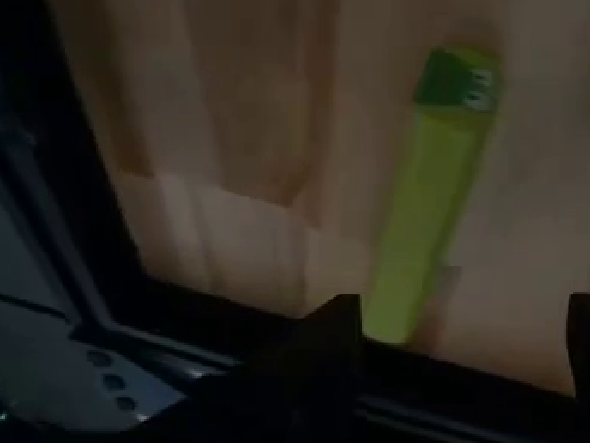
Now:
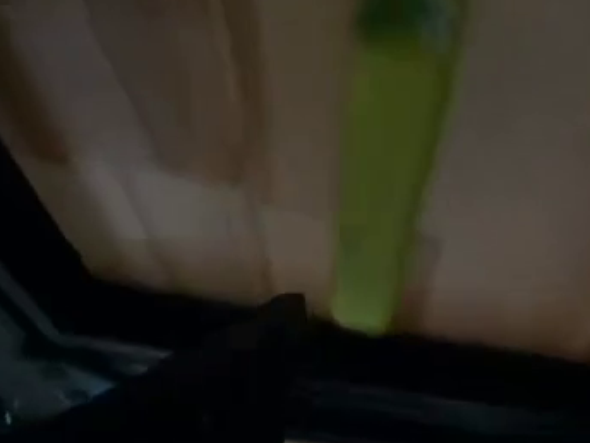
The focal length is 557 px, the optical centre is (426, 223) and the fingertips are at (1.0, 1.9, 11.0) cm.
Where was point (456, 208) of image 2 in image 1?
[477, 243]
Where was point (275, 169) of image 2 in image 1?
[326, 197]
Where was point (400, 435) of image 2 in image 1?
out of view
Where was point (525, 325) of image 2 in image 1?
[530, 356]
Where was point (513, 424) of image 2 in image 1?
out of view
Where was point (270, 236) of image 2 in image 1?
[311, 253]
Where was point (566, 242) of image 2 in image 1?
[572, 280]
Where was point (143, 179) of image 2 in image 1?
[210, 195]
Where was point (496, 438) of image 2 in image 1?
out of view
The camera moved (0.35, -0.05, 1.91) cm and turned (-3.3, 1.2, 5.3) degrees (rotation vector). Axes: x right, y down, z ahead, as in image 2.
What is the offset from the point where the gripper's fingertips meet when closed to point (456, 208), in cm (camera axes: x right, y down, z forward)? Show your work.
Same point in image 1: (477, 243)
Lens distortion: small
With the camera's turn undone = (477, 243) rotated by (3.3, -1.2, -5.3) degrees = (465, 207)
Shift in x = 465 − 456 = 9 px, too small to triangulate
Depth by eye ≈ 12.2 cm
Right of the camera = (x − centre x) × depth / focal length = (456 − 426) × 12.2 / 557 = 0.7 cm
Down from the camera = (y − centre y) × depth / focal length = (208 − 223) × 12.2 / 557 = -0.3 cm
Offset = (right, down, depth) − fingertips = (0.7, -0.3, 12.2) − (1.0, 1.9, 11.0) = (-0.3, -2.2, 1.2) cm
Would the fingertips close on that exact spot? no
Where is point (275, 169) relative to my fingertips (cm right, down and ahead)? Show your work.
Same point in image 1: (326, 197)
Lens distortion: small
With the camera's turn undone = (326, 197) rotated by (3.3, -1.2, -5.3) degrees = (310, 175)
Shift in x = 310 − 275 = 35 px
Pixels from centre = 310 − 426 = -116 px
Depth = (focal length × move right − pixels from centre × move ahead) / shift = (557 × 0.35 − (-116) × 1.91) / 35 = (194.95 − (-221.56)) / 35 = 416.51 / 35 = 11.9 cm
Right of the camera = (x − centre x) × depth / focal length = (275 − 426) × 11.9 / 557 = -3.2 cm
Down from the camera = (y − centre y) × depth / focal length = (169 − 223) × 11.9 / 557 = -1.2 cm
Offset = (right, down, depth) − fingertips = (-3.2, -1.2, 11.9) − (1.0, 1.9, 11.0) = (-4.2, -3.1, 0.9) cm
Would the fingertips close on that exact spot? no
